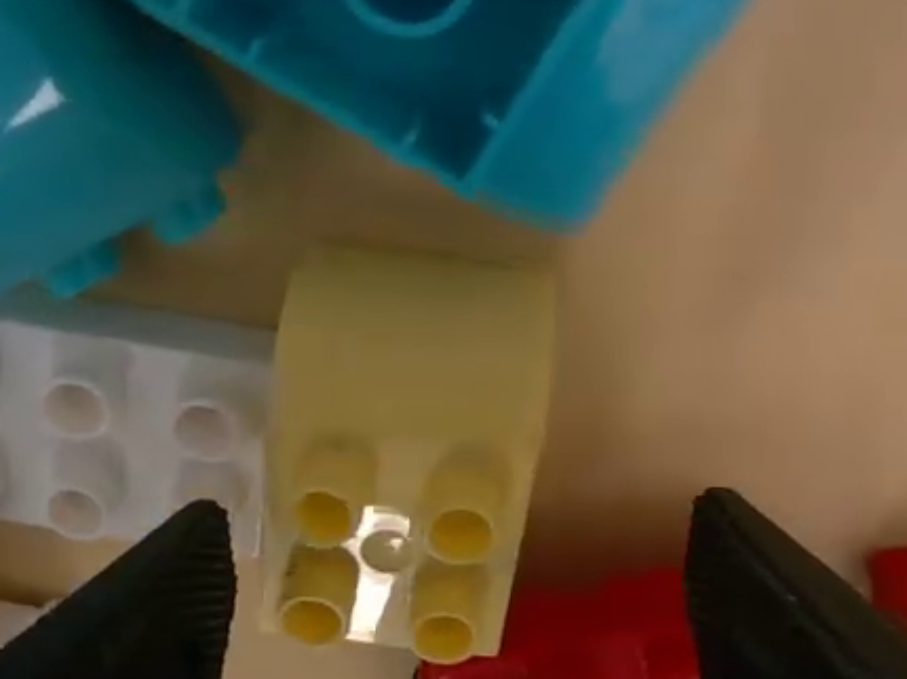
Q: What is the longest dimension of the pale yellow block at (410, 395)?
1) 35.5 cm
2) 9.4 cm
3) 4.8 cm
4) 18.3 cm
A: 3)
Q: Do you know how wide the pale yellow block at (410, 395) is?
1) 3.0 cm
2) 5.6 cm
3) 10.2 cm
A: 1)
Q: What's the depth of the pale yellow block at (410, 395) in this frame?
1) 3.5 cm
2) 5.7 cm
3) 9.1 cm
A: 3)
